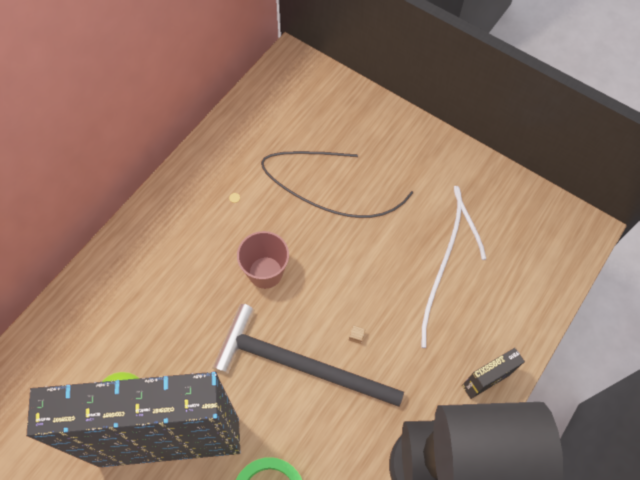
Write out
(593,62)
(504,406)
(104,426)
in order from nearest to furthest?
1. (504,406)
2. (104,426)
3. (593,62)

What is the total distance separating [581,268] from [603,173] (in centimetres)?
16.2

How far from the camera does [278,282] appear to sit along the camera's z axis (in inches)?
44.69

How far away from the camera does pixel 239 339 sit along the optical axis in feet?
3.523

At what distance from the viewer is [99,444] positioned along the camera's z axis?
841 millimetres

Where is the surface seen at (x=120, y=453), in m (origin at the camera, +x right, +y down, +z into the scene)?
(-0.266, 0.285, 0.917)

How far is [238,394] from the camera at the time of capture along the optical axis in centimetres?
106.3

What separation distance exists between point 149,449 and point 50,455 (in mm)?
212

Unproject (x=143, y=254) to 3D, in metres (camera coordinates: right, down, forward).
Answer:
(-0.298, 0.024, 1.160)

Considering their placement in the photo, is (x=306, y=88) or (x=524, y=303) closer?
(x=524, y=303)

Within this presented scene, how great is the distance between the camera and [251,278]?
1.081 metres

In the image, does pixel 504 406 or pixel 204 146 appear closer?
pixel 504 406

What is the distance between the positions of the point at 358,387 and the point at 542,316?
330mm

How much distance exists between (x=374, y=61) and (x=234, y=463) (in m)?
0.740

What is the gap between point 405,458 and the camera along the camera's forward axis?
3.012 ft

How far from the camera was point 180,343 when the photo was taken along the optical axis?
3.595 feet

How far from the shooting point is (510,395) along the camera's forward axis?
1069 millimetres
